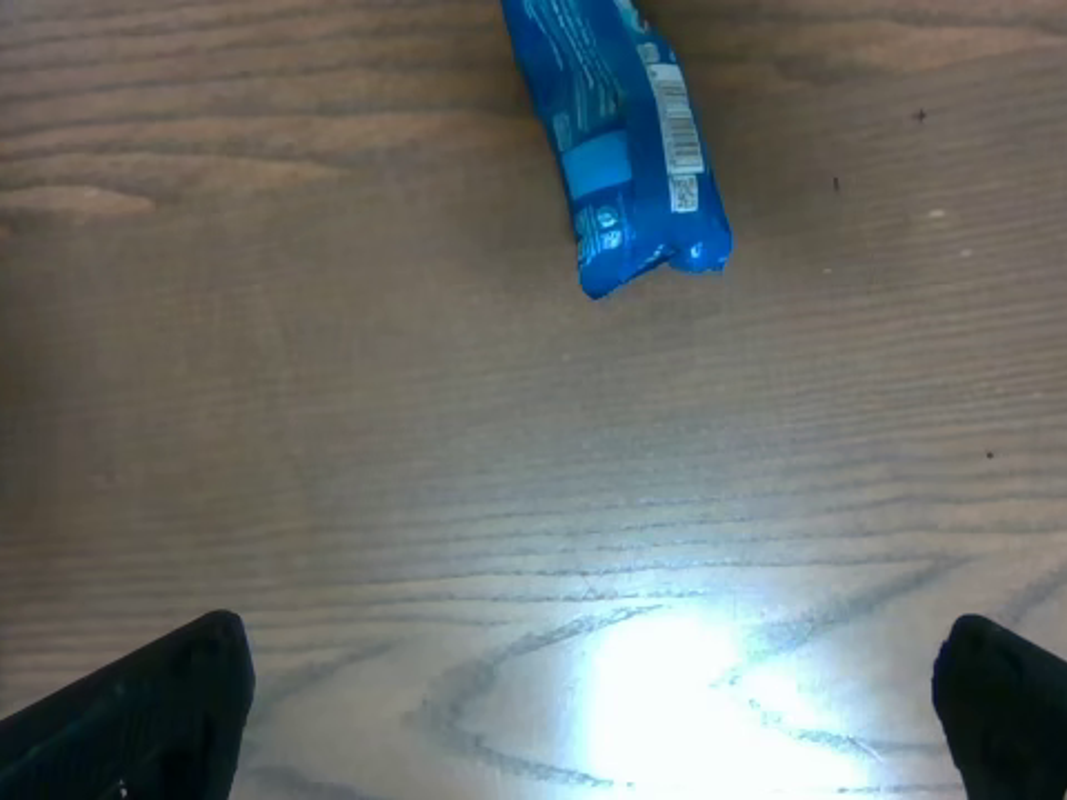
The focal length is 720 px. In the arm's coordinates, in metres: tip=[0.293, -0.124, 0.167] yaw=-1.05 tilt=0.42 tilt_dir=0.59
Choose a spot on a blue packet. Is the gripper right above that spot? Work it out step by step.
Blue packet: pixel (599, 67)
Where the gripper would land: (599, 475)
Error right in the image ≈ -0.001 m
Error up in the image ≈ 0.138 m
Image right, in the arm's axes = (cos(yaw), sin(yaw)) = (cos(-1.05), sin(-1.05)) = (0.498, -0.867)
Image up, in the arm's axes = (-sin(yaw), cos(yaw)) = (0.867, 0.498)
Move = error right × image right + error up × image up = -0.001 × (0.498, -0.867) + 0.138 × (0.867, 0.498) = (0.119, 0.070) m
Target = tip + move = (0.293, -0.124) + (0.119, 0.070) = (0.412, -0.054) m
Distance to move = √(0.119² + 0.070²) = 0.138 m
Lined up (within 0.02 m)? 0.138 ≥ 0.02, so no
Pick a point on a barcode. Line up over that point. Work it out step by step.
Barcode: pixel (667, 87)
Where the gripper would land: (599, 475)
Error right in the image ≈ 0.021 m
Error up in the image ≈ 0.131 m
Image right, in the arm's axes = (cos(yaw), sin(yaw)) = (cos(-1.05), sin(-1.05)) = (0.498, -0.867)
Image up, in the arm's axes = (-sin(yaw), cos(yaw)) = (0.867, 0.498)
Move = error right × image right + error up × image up = 0.021 × (0.498, -0.867) + 0.131 × (0.867, 0.498) = (0.124, 0.047) m
Target = tip + move = (0.293, -0.124) + (0.124, 0.047) = (0.417, -0.077) m
Distance to move = √(0.124² + 0.047²) = 0.133 m
Lined up to begin with (within 0.02 m)? 0.133 ≥ 0.02, so no
